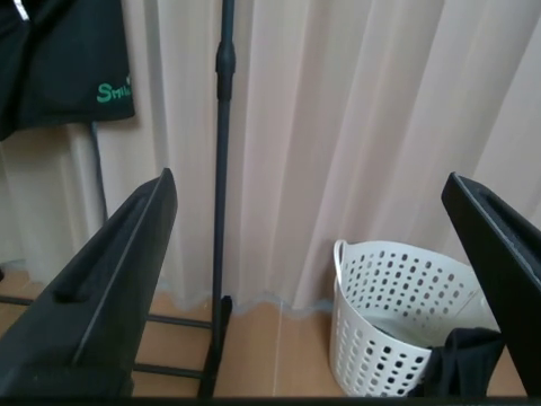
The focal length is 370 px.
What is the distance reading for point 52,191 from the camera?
105.1 centimetres

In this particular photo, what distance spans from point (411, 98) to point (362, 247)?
432 millimetres

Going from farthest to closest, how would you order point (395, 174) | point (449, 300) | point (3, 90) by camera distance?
point (449, 300)
point (395, 174)
point (3, 90)

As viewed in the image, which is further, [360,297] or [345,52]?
[360,297]

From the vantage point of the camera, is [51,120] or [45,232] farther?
[45,232]

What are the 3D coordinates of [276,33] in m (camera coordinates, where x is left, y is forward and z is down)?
(-0.015, 0.776, -0.359)

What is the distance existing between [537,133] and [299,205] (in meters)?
0.594

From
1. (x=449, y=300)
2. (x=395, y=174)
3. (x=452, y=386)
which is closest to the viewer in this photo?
(x=452, y=386)

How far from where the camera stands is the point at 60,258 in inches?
46.48

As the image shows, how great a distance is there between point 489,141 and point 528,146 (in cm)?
9.1

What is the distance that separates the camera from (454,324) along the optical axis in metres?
1.021

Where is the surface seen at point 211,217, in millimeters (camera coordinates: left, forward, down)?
(168, 1074, 41)

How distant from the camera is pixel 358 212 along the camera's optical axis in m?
1.021

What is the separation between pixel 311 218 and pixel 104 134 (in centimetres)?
56.4

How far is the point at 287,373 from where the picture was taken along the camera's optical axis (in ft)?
3.388

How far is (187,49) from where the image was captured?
79.8 cm

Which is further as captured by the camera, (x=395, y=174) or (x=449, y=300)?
(x=449, y=300)

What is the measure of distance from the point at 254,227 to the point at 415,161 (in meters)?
0.462

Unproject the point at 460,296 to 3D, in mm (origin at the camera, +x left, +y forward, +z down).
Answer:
(-536, 1010, 262)

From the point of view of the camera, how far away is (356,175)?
0.953m

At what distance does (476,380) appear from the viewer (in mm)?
745

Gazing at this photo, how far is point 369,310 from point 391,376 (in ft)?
1.140

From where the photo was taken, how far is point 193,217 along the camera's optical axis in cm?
104.1
